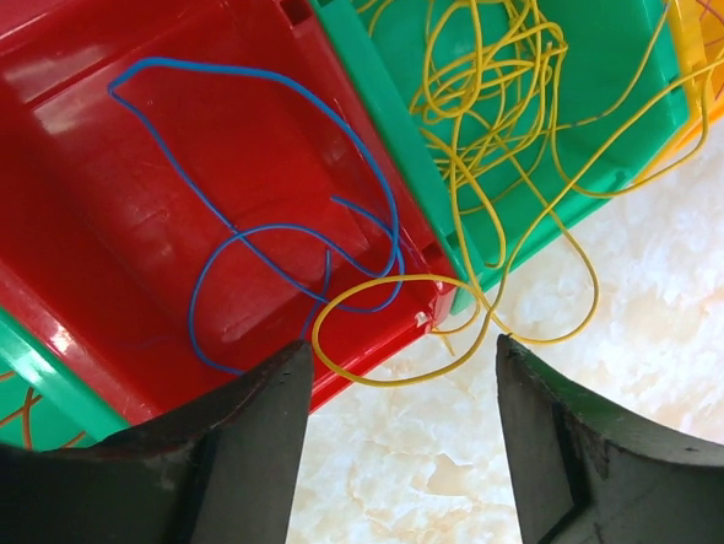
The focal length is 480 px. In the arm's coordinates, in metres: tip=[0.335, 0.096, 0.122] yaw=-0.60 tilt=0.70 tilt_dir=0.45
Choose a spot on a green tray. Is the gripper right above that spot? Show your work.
Green tray: pixel (609, 28)
Spot straight below the gripper: (326, 276)
Gap right in the picture: about 0.109 m
Gap up in the picture: about 0.107 m
Picture right, in the arm's axes = (cos(yaw), sin(yaw)) = (cos(-0.60), sin(-0.60)) = (0.825, -0.565)
Picture up, in the arm's axes = (-sin(yaw), cos(yaw)) = (0.565, 0.825)
Move = gap right * picture right + gap up * picture up = 0.109 * (0.825, -0.565) + 0.107 * (0.565, 0.825) = (0.150, 0.027) m
Goal = tip + move = (0.335, 0.096) + (0.150, 0.027) = (0.485, 0.123) m
Distance to move = sqrt(0.150^2 + 0.027^2) = 0.152 m
Lined up (within 0.02 m)? 0.152 >= 0.02, so no
